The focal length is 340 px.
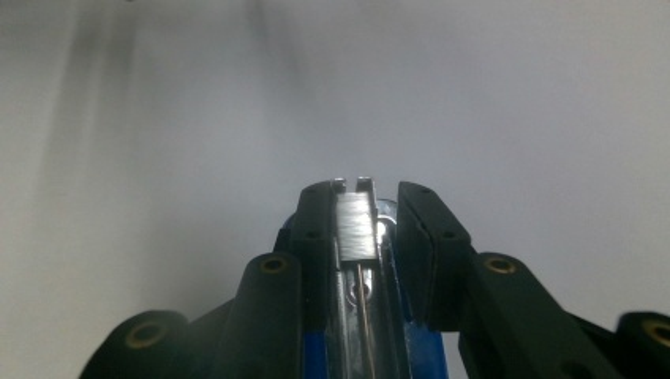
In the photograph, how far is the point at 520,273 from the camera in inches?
2.56

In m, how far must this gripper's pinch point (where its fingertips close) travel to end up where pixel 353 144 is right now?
0.067

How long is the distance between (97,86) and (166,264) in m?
0.123

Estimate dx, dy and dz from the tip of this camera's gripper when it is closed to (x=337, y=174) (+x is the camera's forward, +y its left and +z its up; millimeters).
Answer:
(52, 7, 13)

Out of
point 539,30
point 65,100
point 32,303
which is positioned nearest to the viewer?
point 32,303

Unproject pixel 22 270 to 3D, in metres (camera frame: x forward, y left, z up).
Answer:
(0.142, 0.129, -0.034)

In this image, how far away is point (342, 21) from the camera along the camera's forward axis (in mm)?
222

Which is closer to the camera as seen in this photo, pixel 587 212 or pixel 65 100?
pixel 587 212

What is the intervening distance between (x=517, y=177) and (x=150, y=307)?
6.68 inches

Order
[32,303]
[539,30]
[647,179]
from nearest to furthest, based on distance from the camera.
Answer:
1. [32,303]
2. [647,179]
3. [539,30]

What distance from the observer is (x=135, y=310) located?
0.438 ft

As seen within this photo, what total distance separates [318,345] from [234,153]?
11.2 centimetres

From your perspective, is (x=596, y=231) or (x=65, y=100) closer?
(x=596, y=231)

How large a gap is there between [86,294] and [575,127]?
0.241 meters

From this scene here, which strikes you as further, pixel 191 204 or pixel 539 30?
pixel 539 30

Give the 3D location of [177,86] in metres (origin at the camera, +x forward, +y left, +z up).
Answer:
(0.194, 0.089, 0.058)

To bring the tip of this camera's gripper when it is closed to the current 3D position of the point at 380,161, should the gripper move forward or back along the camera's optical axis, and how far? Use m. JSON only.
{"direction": "forward", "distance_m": 0.055}

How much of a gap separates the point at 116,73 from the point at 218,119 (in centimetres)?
7.5

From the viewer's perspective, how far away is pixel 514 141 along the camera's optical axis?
0.173 metres

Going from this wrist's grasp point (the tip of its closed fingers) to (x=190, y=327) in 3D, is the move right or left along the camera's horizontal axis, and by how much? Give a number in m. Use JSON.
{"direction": "left", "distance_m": 0.034}

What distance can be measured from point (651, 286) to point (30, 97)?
0.314 metres

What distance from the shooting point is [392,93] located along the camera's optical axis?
0.190 metres

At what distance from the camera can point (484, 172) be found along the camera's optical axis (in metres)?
0.164

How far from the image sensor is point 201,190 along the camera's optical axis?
0.160 m

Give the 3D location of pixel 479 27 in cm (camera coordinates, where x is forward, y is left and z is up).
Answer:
(21.8, -9.3, 10.3)

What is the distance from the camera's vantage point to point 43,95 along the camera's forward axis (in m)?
0.191

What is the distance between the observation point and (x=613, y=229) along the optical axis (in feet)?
0.488
